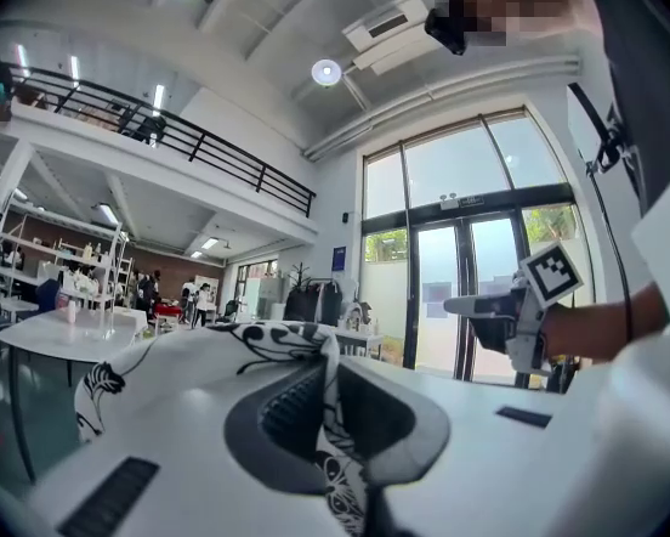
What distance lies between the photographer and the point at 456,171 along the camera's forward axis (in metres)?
2.598

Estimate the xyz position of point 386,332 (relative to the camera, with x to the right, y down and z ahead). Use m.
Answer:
(0.832, 1.028, 2.824)

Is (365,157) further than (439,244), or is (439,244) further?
(365,157)

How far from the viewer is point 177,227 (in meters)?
3.816

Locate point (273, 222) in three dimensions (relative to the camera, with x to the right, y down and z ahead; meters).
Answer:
(-1.112, -0.830, 3.194)

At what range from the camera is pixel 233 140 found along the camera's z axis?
2.839m

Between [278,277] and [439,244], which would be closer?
[439,244]

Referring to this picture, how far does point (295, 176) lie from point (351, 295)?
307.3 centimetres

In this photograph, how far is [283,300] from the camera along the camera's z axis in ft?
12.128

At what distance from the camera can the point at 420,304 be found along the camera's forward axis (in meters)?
2.598

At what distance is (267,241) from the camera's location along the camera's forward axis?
4767mm

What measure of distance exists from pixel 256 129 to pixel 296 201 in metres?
1.842

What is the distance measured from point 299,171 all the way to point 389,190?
2.202 meters

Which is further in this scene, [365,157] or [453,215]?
[365,157]

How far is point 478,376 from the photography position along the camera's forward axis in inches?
73.61

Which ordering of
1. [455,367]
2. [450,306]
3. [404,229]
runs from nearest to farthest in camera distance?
[450,306]
[455,367]
[404,229]

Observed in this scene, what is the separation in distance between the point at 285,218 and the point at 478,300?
3.499m

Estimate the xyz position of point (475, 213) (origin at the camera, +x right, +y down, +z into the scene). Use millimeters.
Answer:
(2075, -817, 2292)

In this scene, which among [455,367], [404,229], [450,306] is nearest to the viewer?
[450,306]

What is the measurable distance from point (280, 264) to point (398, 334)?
323.9 centimetres

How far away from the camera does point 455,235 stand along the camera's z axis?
246.4 cm

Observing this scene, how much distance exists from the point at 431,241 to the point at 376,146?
251.9cm

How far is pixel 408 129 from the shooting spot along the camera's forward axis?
10.012ft
